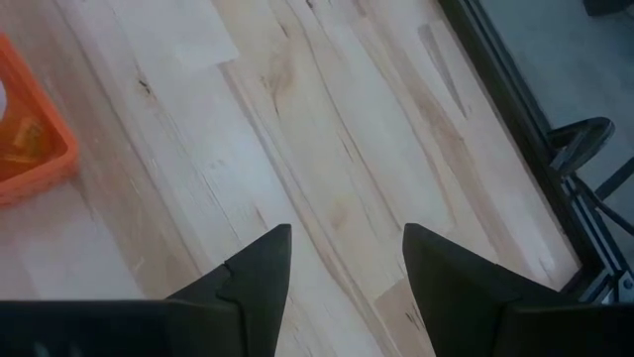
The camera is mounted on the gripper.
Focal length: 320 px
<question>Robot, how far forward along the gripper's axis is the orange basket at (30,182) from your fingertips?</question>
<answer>about 3.8 centimeters</answer>
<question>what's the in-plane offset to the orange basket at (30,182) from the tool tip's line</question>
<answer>left: 14.1 centimeters / up: 0.4 centimeters</answer>
